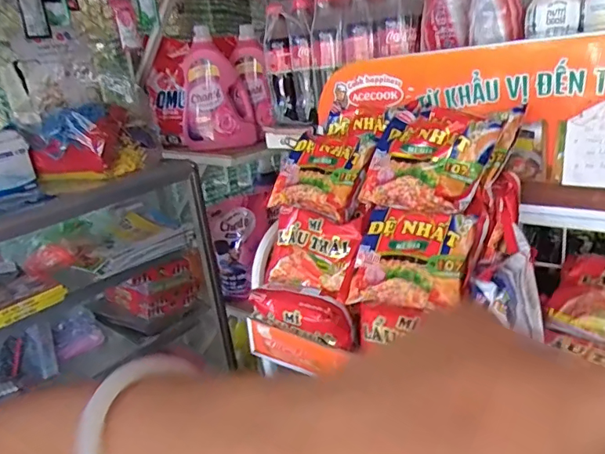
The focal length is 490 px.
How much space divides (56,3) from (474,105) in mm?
839

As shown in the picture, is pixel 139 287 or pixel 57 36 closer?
pixel 57 36

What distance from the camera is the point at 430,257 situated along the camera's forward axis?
19.04 inches

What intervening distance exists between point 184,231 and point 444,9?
0.902m

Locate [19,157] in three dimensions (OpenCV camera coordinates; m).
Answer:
(-0.695, -0.171, 1.205)

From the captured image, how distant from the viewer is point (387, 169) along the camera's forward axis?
1.790 ft

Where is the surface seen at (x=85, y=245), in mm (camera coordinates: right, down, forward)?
(-531, 45, 1197)

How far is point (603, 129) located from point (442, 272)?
222mm

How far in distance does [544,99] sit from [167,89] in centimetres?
136.0

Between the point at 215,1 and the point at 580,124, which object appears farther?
the point at 215,1

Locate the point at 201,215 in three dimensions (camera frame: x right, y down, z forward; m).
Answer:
(-0.276, -0.031, 1.341)

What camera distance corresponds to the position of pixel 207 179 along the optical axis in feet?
7.871

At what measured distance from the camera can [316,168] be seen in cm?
60.5

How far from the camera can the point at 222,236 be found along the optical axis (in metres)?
1.638

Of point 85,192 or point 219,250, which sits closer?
point 85,192

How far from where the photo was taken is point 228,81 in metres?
1.527

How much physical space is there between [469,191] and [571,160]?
12.6 centimetres

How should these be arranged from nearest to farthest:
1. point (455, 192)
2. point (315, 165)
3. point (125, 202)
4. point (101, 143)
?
1. point (455, 192)
2. point (315, 165)
3. point (101, 143)
4. point (125, 202)

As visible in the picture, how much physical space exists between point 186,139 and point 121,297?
0.528 metres

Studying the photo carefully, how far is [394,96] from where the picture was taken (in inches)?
25.05

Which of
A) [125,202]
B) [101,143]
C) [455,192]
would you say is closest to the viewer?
[455,192]

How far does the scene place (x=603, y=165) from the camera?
1.659ft

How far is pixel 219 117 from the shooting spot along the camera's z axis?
4.938 feet
